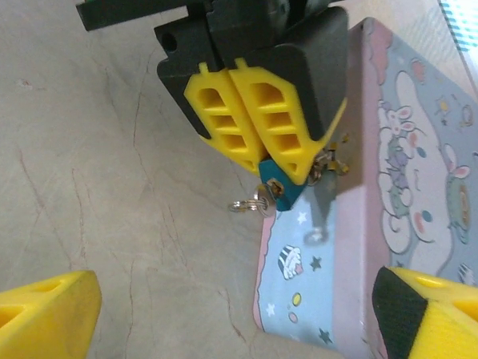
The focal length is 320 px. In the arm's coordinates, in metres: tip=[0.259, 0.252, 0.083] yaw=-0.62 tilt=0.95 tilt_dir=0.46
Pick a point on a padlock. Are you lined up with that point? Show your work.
Padlock: at (275, 186)
Going straight down, the gripper lands at: (154, 284)
Gap right in the picture ≈ 0.026 m
Gap up in the picture ≈ 0.037 m
Picture right, in the arm's axes = (cos(yaw), sin(yaw)) = (cos(-0.62), sin(-0.62)) = (0.814, -0.581)
Picture up, in the arm's axes = (-sin(yaw), cos(yaw)) = (0.581, 0.814)
Move = gap right × picture right + gap up × picture up = 0.026 × (0.814, -0.581) + 0.037 × (0.581, 0.814) = (0.043, 0.015) m
New position = tip + move = (0.259, 0.252) + (0.043, 0.015) = (0.302, 0.267) m
Length of the move = √(0.043² + 0.015²) = 0.046 m
Lined up (within 0.02 m)? 0.046 ≥ 0.02, so no
